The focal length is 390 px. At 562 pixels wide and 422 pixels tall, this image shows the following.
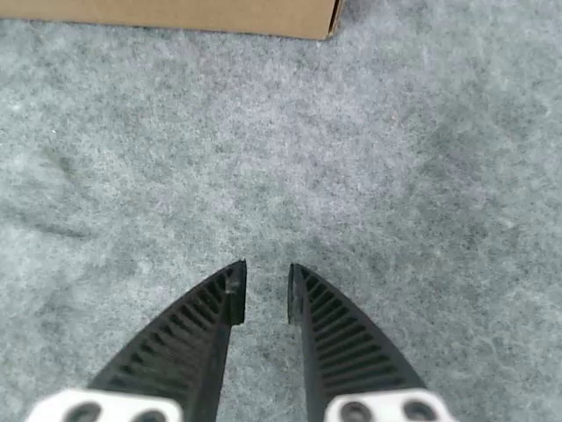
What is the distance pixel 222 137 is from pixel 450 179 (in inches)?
3.61

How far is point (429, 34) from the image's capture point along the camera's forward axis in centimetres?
16.8

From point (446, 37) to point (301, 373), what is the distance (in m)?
0.147

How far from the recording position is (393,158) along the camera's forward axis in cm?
15.7

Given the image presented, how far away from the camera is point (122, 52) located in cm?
16.3

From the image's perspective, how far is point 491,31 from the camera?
0.169m

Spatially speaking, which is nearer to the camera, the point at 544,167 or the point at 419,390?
the point at 419,390

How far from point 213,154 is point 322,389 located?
0.101 meters

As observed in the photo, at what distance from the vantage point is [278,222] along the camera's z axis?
152mm

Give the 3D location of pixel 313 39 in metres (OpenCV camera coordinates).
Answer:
(0.010, -0.072, 0.166)

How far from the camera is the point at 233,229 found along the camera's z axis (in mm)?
151

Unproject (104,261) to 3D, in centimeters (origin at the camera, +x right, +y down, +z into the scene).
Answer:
(-6.8, 1.8, 14.7)

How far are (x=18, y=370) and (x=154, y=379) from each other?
94 mm

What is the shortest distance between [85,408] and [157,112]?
117mm

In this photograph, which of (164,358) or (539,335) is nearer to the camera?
(164,358)

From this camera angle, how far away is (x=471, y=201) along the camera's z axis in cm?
15.5

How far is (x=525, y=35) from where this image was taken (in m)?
0.169

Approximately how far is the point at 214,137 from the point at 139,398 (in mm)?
107

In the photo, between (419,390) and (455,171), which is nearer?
(419,390)

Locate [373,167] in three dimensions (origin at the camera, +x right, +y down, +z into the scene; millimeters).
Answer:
(33, -18, 157)

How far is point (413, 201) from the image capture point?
154 millimetres
